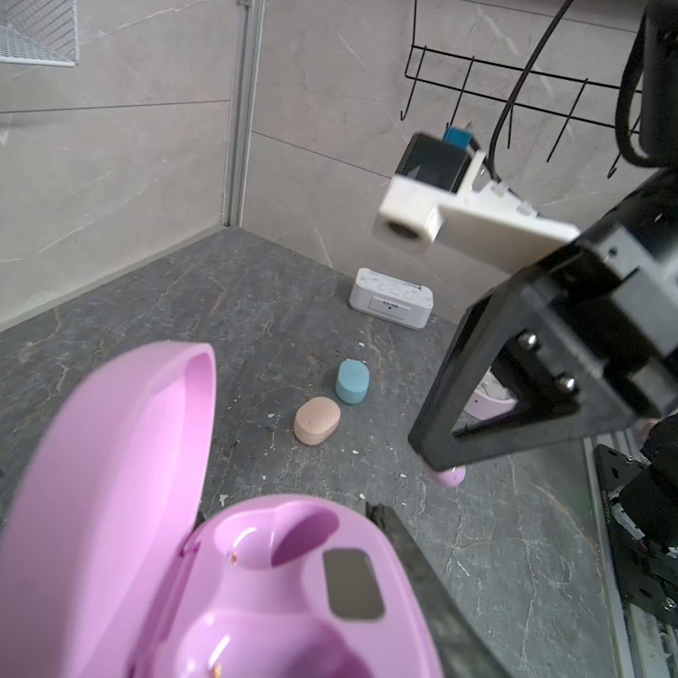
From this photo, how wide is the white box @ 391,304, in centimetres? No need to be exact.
8 cm
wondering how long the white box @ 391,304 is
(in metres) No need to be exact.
0.14 m
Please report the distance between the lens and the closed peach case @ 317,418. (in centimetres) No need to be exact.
43 cm
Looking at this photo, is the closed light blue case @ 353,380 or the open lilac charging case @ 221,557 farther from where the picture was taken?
the closed light blue case
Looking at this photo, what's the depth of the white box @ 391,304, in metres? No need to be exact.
0.65 m
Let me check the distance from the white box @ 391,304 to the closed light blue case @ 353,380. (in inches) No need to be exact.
8 in
